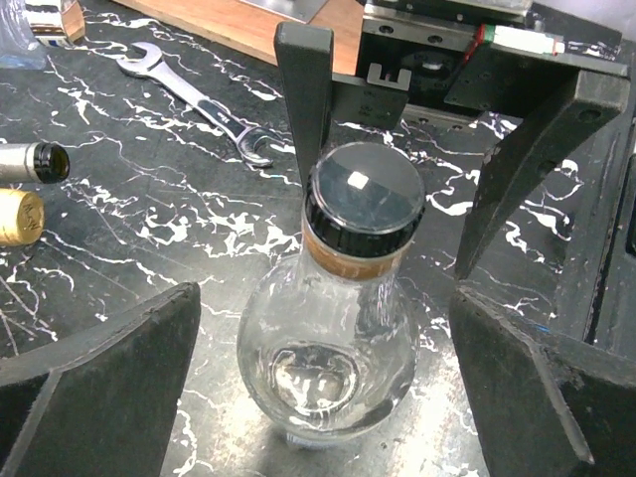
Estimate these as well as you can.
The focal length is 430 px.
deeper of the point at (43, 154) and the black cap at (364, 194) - The point at (43, 154).
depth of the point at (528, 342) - 4 in.
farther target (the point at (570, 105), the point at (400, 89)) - The point at (400, 89).
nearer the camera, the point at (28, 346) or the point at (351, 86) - The point at (351, 86).
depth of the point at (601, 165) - 17 in.
